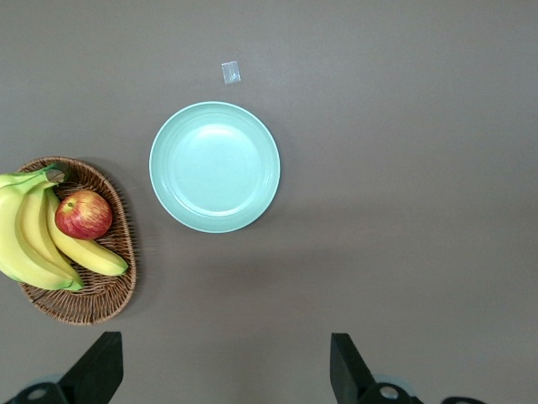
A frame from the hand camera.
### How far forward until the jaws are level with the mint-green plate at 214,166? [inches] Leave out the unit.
15.4

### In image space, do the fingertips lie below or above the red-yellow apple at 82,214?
below

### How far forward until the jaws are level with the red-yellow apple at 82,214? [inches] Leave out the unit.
13.5

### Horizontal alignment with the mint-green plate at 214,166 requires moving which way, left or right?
left

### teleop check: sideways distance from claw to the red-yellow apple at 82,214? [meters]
0.232 left

